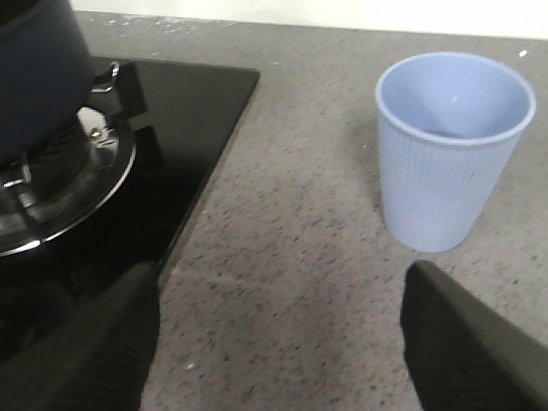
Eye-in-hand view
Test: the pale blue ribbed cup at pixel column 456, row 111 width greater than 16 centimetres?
no
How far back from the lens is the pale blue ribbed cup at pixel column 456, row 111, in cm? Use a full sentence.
From the lens, the pale blue ribbed cup at pixel column 456, row 111 is about 29.8 centimetres away.
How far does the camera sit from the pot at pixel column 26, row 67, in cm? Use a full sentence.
The estimated depth of the pot at pixel column 26, row 67 from the camera is 28.5 centimetres.
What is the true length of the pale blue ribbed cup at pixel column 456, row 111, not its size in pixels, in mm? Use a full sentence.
From one end to the other, the pale blue ribbed cup at pixel column 456, row 111 is roughly 117 millimetres.
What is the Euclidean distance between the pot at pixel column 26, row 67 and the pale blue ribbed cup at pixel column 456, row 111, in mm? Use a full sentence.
From the pot at pixel column 26, row 67 to the pale blue ribbed cup at pixel column 456, row 111 it is 251 millimetres.
